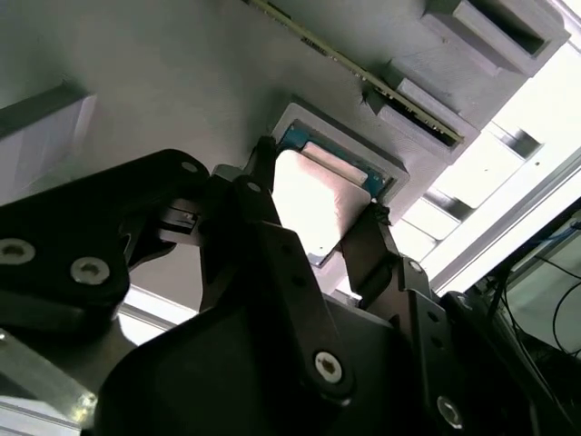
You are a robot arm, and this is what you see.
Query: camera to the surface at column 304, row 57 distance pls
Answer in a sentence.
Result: The distance from the camera to the surface at column 304, row 57 is 135 millimeters.
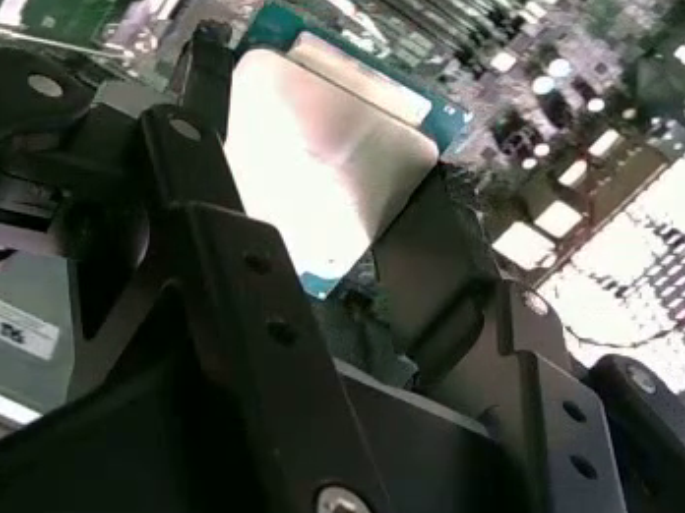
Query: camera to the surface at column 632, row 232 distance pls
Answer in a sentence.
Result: The distance from the camera to the surface at column 632, row 232 is 414 millimeters.
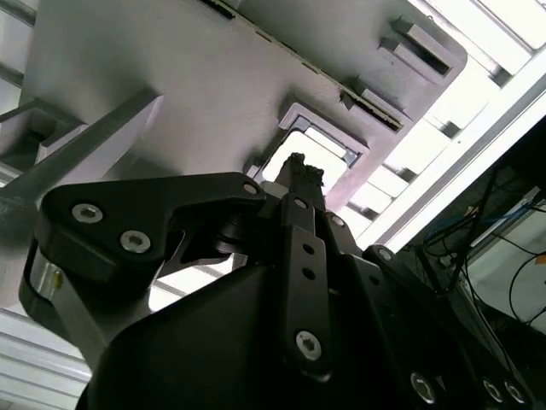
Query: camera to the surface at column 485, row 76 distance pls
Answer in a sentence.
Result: The distance from the camera to the surface at column 485, row 76 is 202 millimeters.
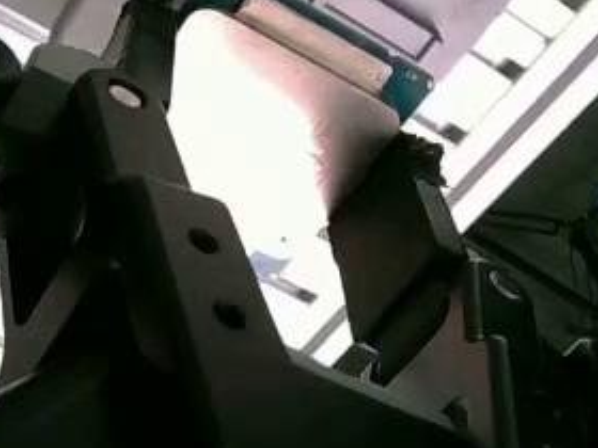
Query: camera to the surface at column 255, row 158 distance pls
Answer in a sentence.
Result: The distance from the camera to the surface at column 255, row 158 is 149 millimeters.
